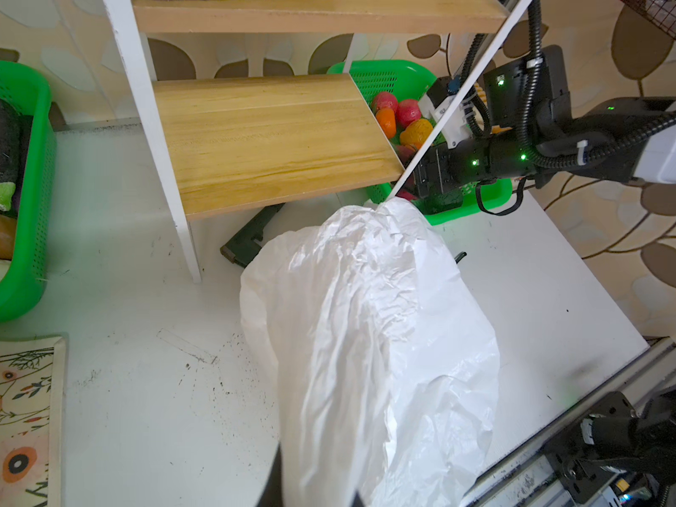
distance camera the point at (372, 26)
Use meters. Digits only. 0.196
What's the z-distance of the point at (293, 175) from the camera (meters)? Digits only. 0.335
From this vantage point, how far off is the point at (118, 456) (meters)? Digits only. 0.298
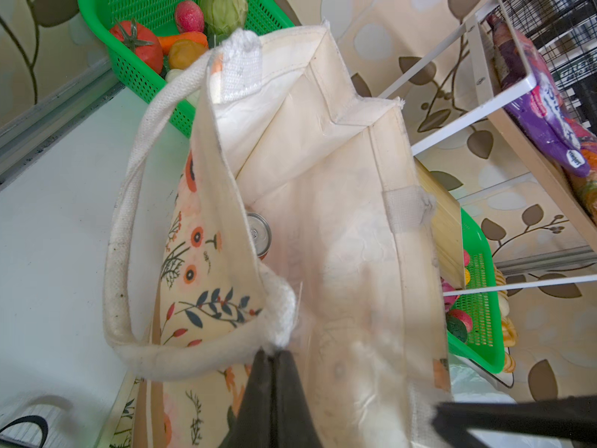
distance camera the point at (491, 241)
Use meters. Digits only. 0.879
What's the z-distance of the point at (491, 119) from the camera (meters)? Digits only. 0.246
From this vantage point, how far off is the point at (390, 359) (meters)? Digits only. 0.213
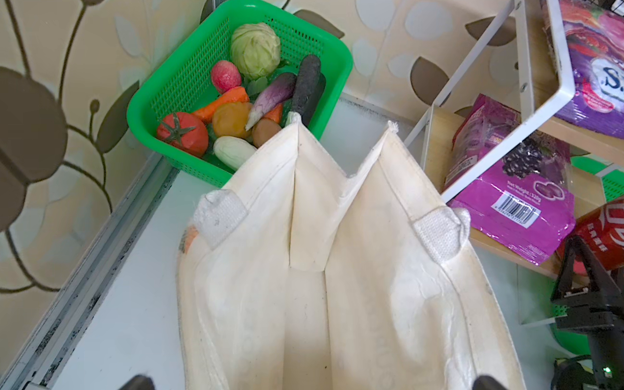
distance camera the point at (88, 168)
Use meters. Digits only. 0.428
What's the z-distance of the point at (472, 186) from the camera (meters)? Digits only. 0.356
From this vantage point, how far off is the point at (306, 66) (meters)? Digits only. 0.598
